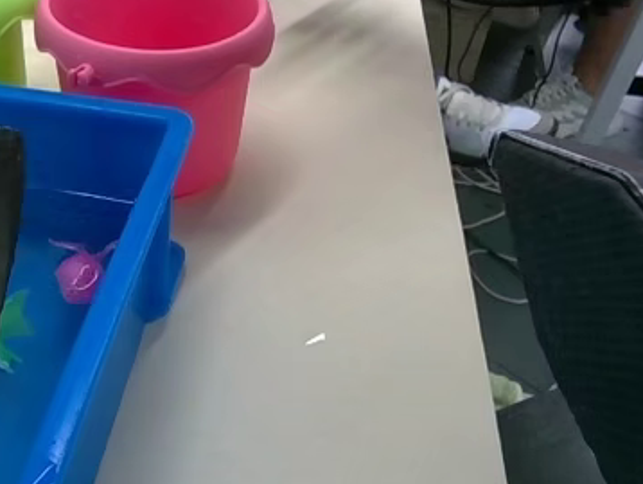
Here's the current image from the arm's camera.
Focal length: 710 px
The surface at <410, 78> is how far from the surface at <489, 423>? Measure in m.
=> 0.232 m
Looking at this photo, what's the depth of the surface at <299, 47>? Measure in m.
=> 0.452 m
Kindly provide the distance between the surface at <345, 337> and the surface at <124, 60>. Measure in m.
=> 0.145 m
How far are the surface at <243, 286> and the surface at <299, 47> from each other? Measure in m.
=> 0.203 m
